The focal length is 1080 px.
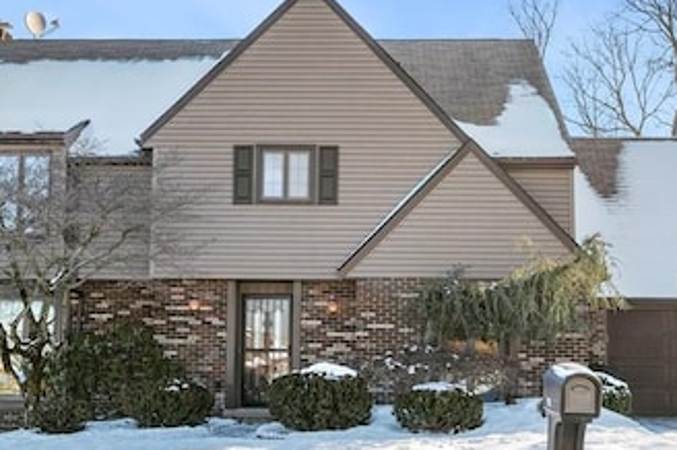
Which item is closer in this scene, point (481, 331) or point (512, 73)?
point (481, 331)

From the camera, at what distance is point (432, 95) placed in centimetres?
2182

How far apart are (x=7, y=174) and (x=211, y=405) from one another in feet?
19.0

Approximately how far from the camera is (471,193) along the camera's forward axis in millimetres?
18953

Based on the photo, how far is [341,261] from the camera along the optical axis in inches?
763

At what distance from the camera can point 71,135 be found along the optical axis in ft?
65.6

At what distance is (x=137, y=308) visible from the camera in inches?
786

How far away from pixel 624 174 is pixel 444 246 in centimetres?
633

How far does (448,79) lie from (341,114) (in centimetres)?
383

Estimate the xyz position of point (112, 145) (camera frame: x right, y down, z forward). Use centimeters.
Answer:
(-426, -150, 2038)

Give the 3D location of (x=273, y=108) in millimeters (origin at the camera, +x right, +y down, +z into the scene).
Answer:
(-1196, -2148, 19858)

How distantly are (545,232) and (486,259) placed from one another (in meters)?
1.14

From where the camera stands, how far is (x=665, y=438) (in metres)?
14.7

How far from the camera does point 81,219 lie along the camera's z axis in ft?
61.5

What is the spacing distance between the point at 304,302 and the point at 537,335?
14.0ft

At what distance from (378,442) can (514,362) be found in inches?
207

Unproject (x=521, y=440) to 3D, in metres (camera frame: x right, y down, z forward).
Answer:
(2.39, 2.82, 14.16)

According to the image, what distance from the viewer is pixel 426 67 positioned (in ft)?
76.5

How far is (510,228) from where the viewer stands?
18.9 metres
